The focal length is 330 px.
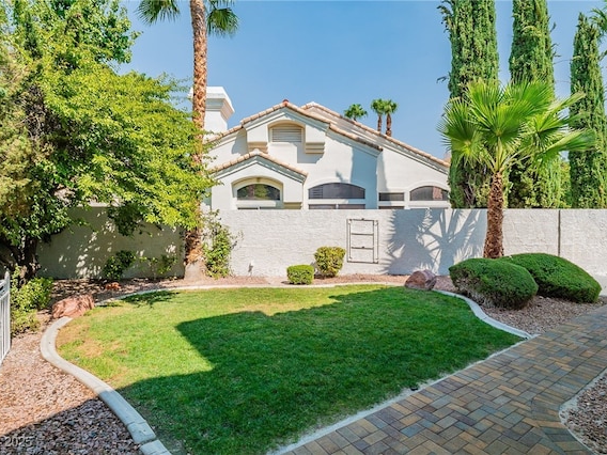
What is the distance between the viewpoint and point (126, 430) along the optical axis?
3688 millimetres

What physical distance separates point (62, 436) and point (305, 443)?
2662 mm

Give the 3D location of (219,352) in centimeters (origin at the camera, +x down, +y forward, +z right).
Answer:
(214, 566, -142)

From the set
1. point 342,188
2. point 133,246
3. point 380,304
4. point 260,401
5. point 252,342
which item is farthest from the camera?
point 342,188

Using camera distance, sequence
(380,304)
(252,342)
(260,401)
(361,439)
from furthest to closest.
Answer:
(380,304)
(252,342)
(260,401)
(361,439)

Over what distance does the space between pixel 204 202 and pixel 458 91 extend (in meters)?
12.5

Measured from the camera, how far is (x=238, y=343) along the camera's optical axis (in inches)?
239

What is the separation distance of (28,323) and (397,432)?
779 cm

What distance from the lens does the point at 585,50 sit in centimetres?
1567

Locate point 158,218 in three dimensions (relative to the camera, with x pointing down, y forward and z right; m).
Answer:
(-0.22, 8.14, -3.51)

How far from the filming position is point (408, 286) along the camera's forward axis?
10.5 m

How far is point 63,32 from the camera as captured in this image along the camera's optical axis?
26.7 ft

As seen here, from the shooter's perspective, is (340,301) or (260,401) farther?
(340,301)

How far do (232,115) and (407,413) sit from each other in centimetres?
2275

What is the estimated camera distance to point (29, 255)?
30.5 ft

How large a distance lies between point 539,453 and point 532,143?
33.0 feet

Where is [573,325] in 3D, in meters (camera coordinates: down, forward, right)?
(2.17, 7.10, 5.99)

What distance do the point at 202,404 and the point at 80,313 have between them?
609cm

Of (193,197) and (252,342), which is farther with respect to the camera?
(193,197)

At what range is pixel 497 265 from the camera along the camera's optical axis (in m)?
8.50

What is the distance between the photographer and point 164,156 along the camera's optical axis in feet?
27.1

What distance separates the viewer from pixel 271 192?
16296 mm
